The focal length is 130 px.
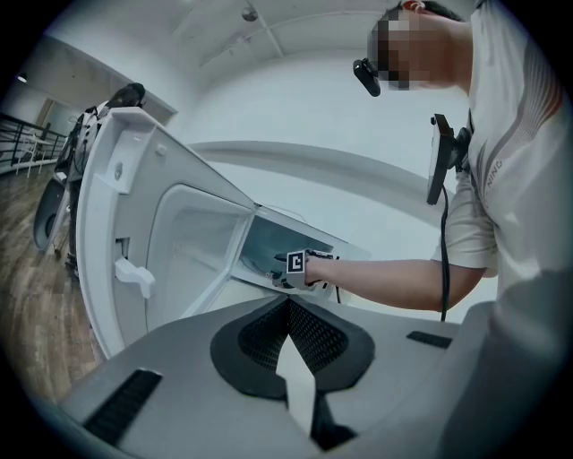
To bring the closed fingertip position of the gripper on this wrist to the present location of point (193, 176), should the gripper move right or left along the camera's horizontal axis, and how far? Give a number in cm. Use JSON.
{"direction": "left", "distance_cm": 7.3}

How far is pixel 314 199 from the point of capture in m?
0.85

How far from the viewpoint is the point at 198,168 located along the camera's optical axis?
81mm

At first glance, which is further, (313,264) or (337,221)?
(337,221)

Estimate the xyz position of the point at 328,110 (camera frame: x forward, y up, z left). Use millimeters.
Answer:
(709, 790, -271)

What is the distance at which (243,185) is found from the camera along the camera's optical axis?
1.10m

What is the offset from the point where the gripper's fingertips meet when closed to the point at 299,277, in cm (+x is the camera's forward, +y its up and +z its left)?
(18.9, -5.7, -2.0)

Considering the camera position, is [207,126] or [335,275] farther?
[207,126]

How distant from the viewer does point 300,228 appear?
1.364 ft

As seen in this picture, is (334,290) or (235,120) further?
(235,120)

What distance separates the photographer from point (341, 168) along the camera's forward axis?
2.621ft

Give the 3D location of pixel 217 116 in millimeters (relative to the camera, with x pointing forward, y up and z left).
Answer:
(1225, 1337, 836)

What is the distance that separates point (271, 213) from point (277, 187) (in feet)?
2.03

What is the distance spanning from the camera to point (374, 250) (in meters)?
0.68

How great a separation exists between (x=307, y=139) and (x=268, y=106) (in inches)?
24.14

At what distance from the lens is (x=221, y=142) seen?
110.2 cm

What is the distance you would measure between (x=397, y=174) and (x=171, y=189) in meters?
0.89

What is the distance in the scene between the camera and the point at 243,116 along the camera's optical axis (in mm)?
1020

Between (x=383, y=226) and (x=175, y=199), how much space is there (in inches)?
33.83

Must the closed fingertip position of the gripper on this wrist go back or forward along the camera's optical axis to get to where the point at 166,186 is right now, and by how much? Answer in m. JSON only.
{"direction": "back", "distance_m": 0.050}

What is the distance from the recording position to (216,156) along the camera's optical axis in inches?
52.55

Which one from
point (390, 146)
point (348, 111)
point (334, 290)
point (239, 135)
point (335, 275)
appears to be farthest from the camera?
point (239, 135)

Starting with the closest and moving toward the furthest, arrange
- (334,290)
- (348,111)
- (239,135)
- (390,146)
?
1. (334,290)
2. (390,146)
3. (348,111)
4. (239,135)

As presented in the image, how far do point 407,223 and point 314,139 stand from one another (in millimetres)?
734

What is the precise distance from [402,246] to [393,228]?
0.372 feet

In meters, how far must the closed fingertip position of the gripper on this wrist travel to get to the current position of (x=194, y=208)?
0.11

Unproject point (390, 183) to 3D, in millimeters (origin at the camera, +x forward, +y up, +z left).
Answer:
(672, 276, -620)
